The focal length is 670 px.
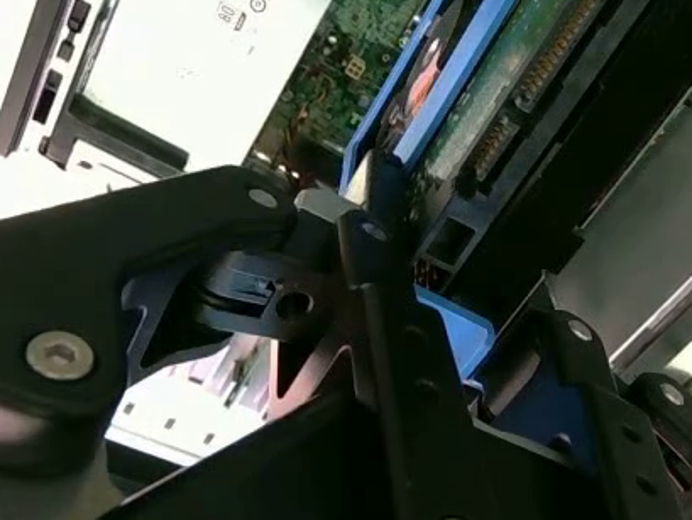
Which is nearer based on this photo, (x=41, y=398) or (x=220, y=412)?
(x=41, y=398)

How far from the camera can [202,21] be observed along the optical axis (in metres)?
0.287

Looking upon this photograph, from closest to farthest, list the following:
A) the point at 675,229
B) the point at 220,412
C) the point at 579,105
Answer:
the point at 579,105, the point at 675,229, the point at 220,412

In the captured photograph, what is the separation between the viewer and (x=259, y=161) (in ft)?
1.440

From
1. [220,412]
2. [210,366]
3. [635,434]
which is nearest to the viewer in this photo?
[635,434]

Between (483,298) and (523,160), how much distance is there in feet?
0.097

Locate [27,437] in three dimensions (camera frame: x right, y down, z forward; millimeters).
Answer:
(-30, 17, 66)

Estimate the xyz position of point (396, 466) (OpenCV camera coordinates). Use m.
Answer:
(0.005, 0.022, 0.071)

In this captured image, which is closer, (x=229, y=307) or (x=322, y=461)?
(x=322, y=461)

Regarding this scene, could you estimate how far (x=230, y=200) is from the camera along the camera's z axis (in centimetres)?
10.7

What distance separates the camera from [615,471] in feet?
0.277

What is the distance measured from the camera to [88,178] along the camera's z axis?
0.312 metres

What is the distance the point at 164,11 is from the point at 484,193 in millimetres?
208

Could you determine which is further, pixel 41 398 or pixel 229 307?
pixel 229 307

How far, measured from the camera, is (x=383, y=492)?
2.75 inches

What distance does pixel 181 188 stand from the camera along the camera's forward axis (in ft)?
0.343

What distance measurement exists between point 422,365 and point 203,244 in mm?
35

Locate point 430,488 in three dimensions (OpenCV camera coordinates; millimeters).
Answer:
(9, 24, 70)

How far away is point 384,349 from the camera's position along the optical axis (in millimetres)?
87

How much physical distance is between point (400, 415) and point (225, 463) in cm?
2.0

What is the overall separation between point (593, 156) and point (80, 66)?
24.3 centimetres

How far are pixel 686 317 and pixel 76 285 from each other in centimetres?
34.6

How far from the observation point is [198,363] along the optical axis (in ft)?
1.899
